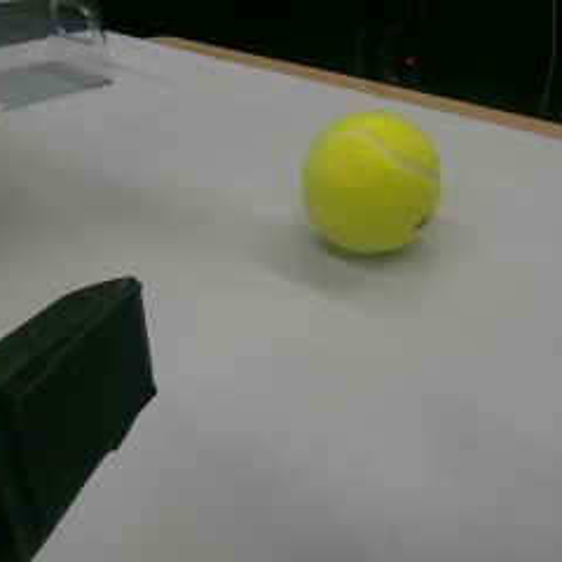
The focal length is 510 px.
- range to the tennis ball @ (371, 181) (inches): 8
